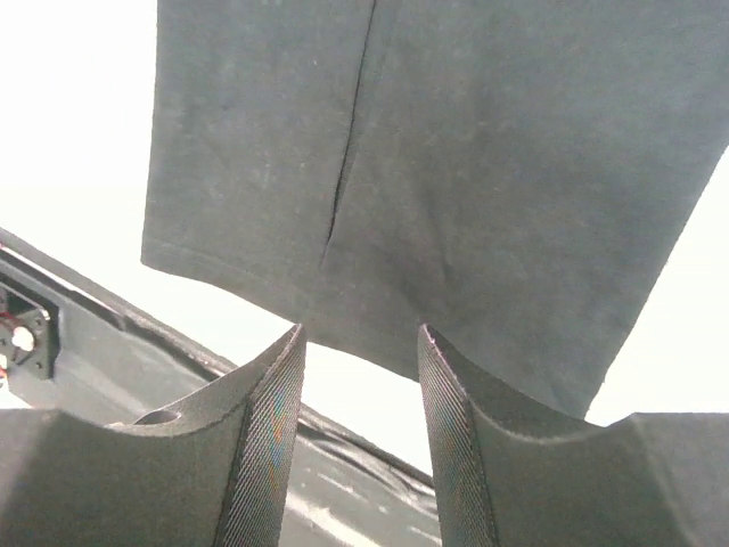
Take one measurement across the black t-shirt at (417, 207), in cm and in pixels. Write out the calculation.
True span ≈ 26.4 cm
Edge pixels: (147, 207), (691, 207)
Span in pixels = 691 - 147 = 544 px
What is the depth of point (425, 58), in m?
0.18
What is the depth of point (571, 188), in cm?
17.5
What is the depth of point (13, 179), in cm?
29.5
